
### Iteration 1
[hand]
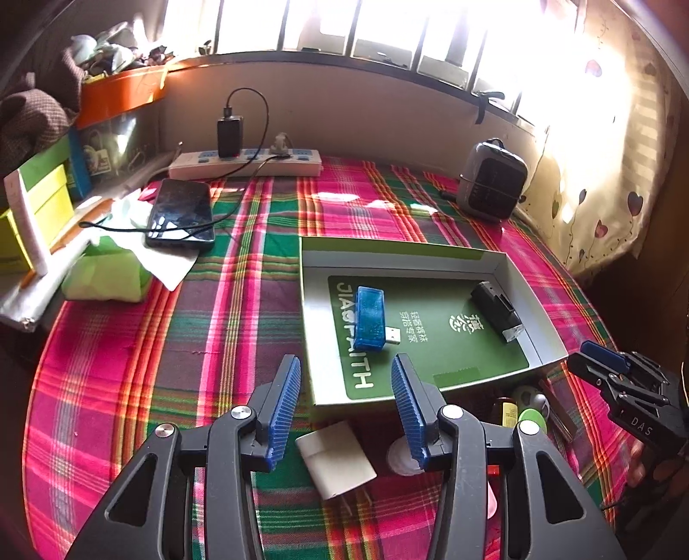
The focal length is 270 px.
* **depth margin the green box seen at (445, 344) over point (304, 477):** 8.4 centimetres
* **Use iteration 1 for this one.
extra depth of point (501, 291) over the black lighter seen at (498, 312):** 4.6 centimetres

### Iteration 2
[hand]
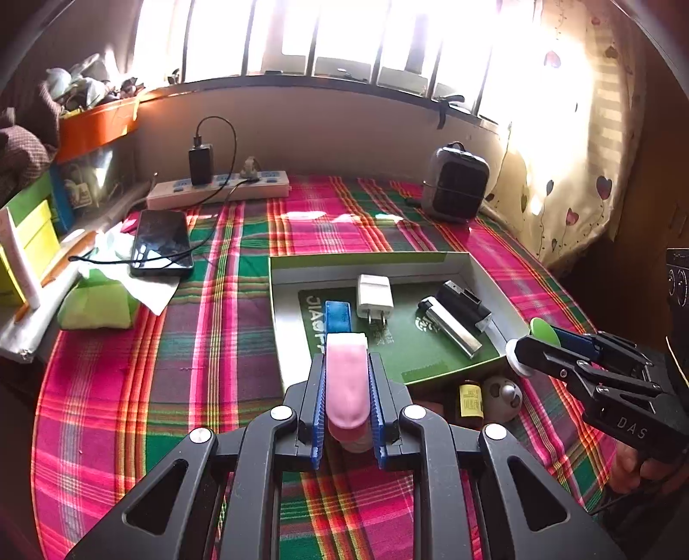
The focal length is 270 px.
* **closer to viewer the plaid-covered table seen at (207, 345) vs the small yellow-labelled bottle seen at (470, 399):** the small yellow-labelled bottle
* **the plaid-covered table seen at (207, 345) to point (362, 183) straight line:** 45.9 centimetres
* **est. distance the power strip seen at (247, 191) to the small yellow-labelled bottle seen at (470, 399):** 42.3 centimetres
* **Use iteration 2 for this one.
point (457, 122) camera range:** 51.8 centimetres

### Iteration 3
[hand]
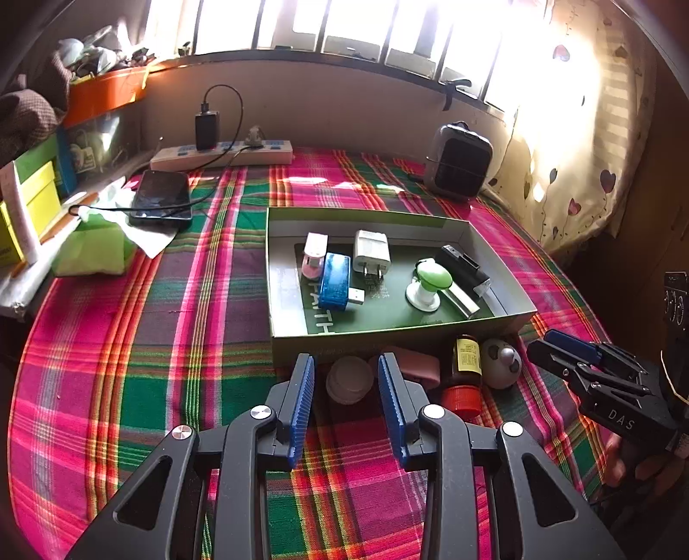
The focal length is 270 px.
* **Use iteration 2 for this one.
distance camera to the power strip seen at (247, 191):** 40.0 centimetres

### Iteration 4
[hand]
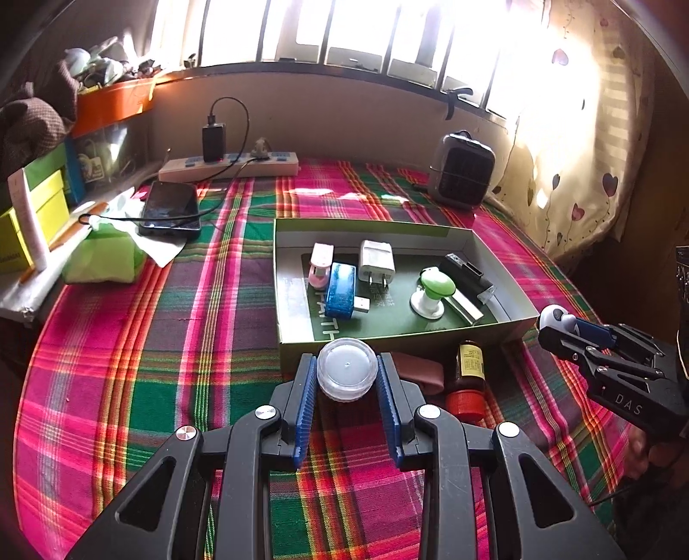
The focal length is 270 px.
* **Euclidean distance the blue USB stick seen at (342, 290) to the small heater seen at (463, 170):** 36.0 centimetres
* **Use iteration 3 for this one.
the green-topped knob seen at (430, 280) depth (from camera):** 21.0 centimetres
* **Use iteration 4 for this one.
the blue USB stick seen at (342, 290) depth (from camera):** 21.6 centimetres
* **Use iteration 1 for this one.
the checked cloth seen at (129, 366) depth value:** 14.7 centimetres
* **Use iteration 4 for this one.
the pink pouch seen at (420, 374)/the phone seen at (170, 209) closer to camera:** the pink pouch
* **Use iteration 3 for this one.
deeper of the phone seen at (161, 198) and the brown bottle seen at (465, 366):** the phone
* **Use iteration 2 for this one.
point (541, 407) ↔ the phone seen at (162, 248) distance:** 45.1 centimetres
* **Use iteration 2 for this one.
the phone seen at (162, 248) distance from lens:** 25.5 centimetres
